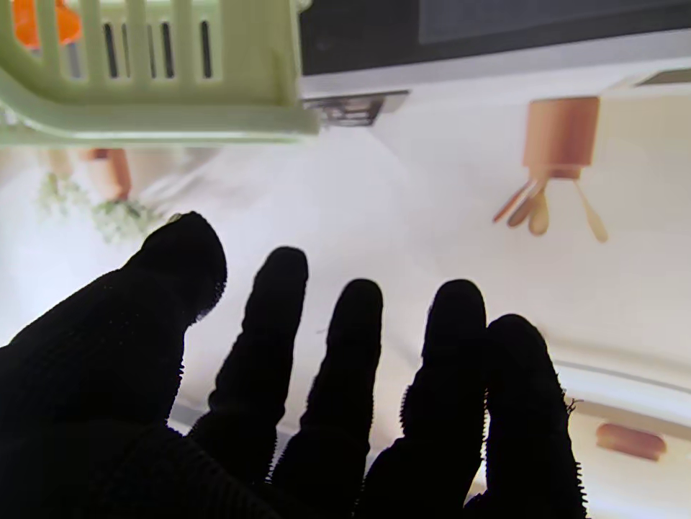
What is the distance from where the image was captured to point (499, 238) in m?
0.549

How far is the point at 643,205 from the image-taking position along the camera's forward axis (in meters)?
0.459

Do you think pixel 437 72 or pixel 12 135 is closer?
pixel 12 135

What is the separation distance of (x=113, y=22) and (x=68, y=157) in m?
0.698

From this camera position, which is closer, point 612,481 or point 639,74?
point 639,74

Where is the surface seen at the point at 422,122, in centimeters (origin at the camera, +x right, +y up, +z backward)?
(10.3, 18.5, -55.1)

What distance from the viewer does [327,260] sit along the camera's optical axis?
2.121 feet

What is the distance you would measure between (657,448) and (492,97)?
1.593ft

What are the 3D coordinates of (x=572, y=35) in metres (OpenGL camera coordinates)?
(0.242, 0.240, -0.451)

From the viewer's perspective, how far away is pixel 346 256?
0.634 m

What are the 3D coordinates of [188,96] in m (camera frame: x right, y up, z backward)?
(-0.071, 0.073, -0.173)

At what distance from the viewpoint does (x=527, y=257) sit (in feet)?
1.773

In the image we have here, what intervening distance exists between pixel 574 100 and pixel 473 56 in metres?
0.127

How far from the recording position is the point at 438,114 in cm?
54.1

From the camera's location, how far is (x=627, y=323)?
503 mm

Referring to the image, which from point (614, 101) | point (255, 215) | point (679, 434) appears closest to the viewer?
point (614, 101)

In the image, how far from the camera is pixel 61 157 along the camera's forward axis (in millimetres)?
713

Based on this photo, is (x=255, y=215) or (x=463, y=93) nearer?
(x=463, y=93)

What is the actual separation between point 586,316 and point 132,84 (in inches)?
21.85

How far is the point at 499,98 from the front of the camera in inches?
19.92

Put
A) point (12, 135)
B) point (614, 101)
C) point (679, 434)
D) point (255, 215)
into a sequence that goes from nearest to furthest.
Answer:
point (12, 135) < point (614, 101) < point (679, 434) < point (255, 215)

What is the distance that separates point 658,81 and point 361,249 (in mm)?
384

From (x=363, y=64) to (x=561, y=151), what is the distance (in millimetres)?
280
